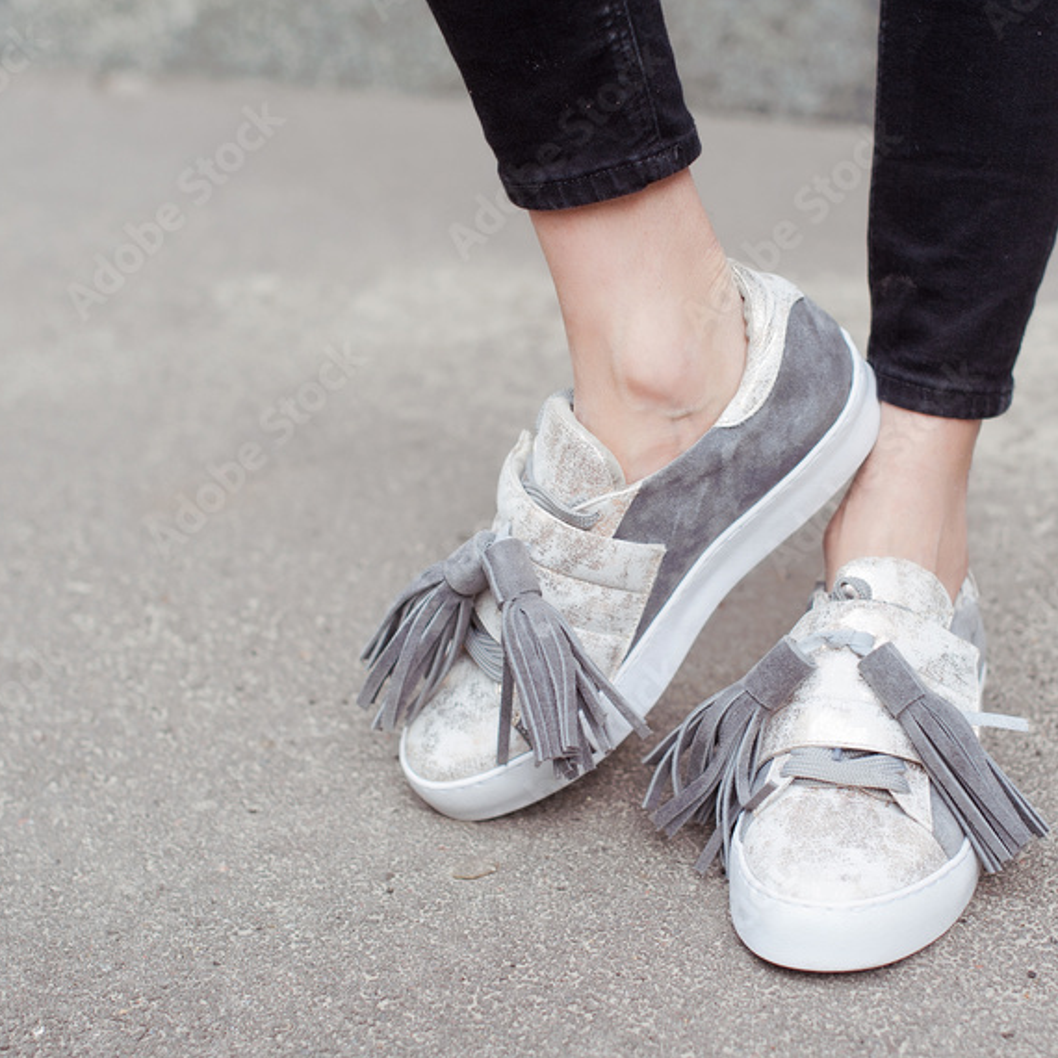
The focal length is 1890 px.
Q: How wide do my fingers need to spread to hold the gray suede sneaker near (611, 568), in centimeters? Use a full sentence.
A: The span of the gray suede sneaker near (611, 568) from edge to edge is 10.5 centimeters.
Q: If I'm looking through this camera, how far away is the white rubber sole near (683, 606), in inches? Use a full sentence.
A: In this image, the depth of the white rubber sole near (683, 606) is roughly 30.7 inches.
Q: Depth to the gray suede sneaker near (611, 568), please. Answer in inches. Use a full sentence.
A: In this image, the depth of the gray suede sneaker near (611, 568) is roughly 29.8 inches.
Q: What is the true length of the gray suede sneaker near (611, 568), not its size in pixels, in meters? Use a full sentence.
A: At its longest, the gray suede sneaker near (611, 568) measures roughly 0.248 meters.
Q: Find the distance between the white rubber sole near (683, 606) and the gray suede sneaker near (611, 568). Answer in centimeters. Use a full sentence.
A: The Euclidean distance from the white rubber sole near (683, 606) to the gray suede sneaker near (611, 568) measures 4.0 centimeters.
